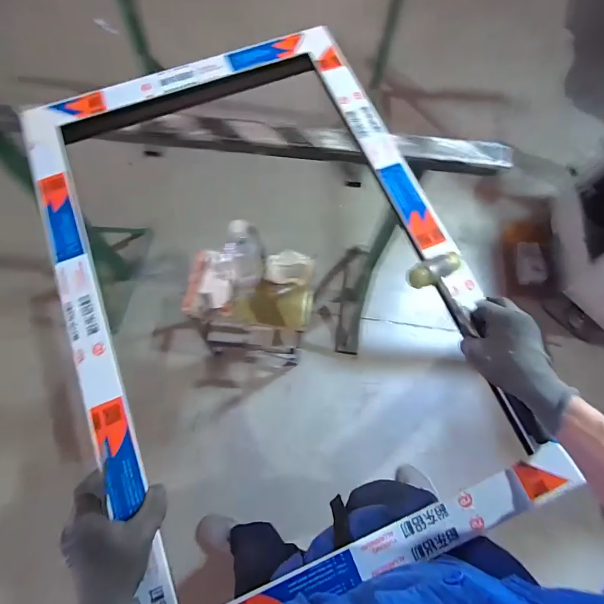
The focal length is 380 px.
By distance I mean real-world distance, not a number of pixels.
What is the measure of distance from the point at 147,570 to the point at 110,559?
0.050 metres

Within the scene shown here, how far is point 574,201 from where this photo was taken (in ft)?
5.284

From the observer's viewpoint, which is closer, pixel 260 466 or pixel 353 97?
pixel 353 97

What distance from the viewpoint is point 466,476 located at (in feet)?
4.642

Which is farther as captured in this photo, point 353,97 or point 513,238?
point 513,238

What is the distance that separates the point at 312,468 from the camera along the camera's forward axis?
1513 millimetres

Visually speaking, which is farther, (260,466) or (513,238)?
(513,238)

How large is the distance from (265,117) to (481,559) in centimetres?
162.5

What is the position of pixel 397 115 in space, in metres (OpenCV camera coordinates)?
(0.529, -1.033, 2.077)

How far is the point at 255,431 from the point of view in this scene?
1529 millimetres

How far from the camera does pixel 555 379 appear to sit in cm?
42.5

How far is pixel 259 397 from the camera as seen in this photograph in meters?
1.550

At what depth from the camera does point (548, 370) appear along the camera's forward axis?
43.1 cm

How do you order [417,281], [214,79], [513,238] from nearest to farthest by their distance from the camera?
[417,281] < [214,79] < [513,238]

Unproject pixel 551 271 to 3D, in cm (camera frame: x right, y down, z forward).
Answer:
(116.6, -14.3, 176.4)

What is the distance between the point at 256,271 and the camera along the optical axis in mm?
1083

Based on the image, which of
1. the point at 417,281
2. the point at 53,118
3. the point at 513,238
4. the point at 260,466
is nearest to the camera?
the point at 417,281

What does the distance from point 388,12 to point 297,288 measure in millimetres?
1173

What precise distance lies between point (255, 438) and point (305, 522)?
1.180 ft

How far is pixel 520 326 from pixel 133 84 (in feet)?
2.316

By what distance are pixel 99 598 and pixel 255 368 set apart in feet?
3.796

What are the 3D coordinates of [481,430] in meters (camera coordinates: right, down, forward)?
(0.682, 0.486, 1.440)

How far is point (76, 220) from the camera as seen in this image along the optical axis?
57.7cm
